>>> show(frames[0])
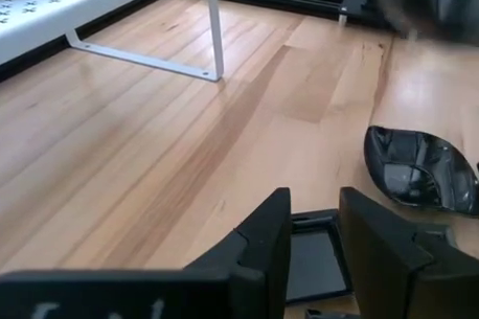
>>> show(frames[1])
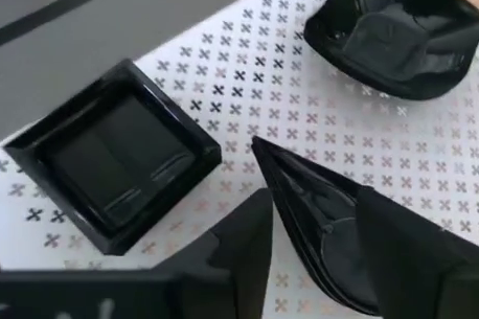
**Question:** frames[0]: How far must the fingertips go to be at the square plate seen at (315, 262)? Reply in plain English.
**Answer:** Distance from the fingertips to the square plate seen at (315, 262): 12.1 cm.

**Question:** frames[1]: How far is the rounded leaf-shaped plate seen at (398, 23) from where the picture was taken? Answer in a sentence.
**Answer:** Along the camera's viewing axis, the rounded leaf-shaped plate seen at (398, 23) is 19.8 cm out.

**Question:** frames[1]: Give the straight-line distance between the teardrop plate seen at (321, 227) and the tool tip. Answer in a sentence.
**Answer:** From the end effector fingertips to the teardrop plate seen at (321, 227) it is 3.6 cm.

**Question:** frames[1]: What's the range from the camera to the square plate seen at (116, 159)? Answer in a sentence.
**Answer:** From where the picture was taken, the square plate seen at (116, 159) is about 15.1 cm away.

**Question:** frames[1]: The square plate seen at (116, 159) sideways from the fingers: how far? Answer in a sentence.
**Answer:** I need to move sideways to line up with the square plate seen at (116, 159), and the move is 8.6 cm to the left.

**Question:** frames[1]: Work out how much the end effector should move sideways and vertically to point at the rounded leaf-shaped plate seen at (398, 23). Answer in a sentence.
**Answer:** To point right at the rounded leaf-shaped plate seen at (398, 23), I need to shift 5.6 cm to the right and 5.6 cm up.

